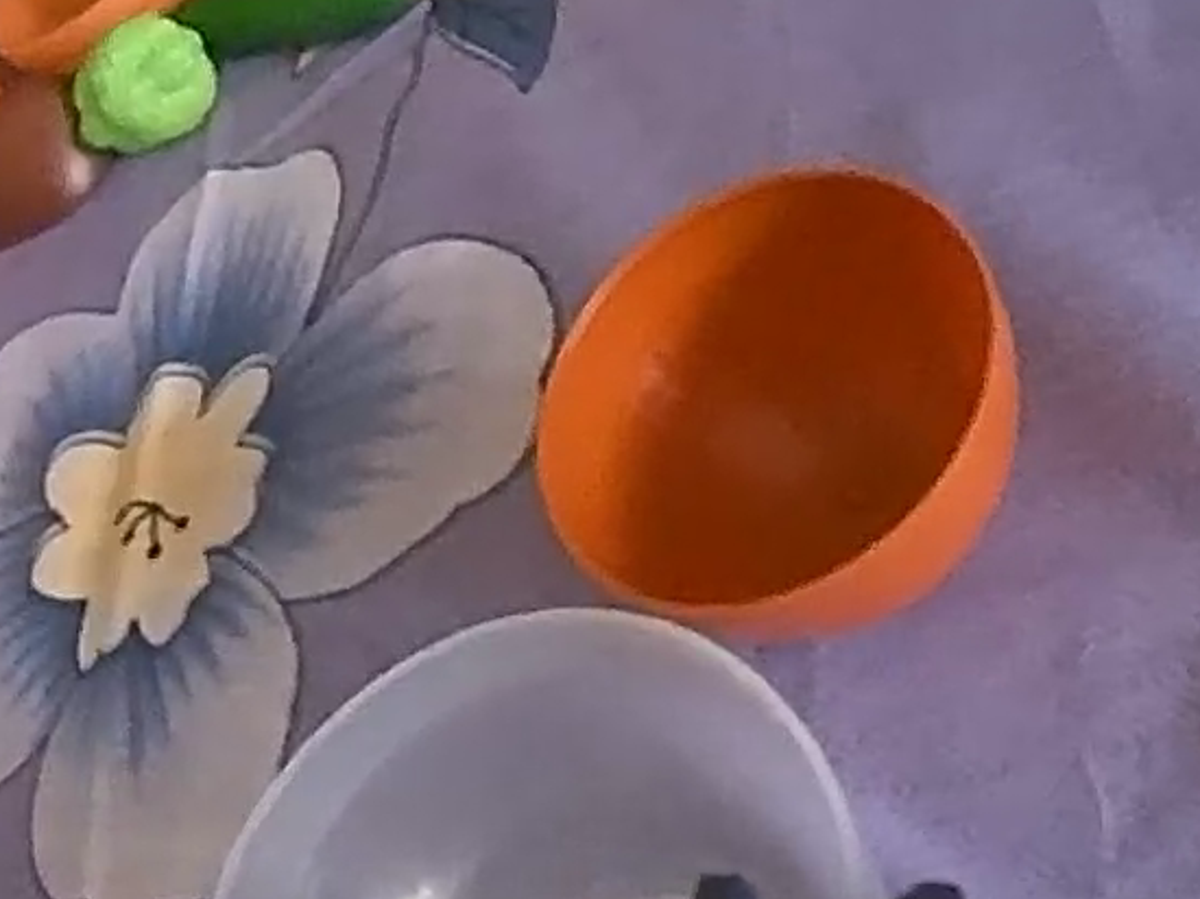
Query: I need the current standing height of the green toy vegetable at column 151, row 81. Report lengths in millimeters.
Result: I'd say 26 mm.
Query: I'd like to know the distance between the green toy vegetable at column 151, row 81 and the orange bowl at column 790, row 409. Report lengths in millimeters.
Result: Approximately 216 mm.
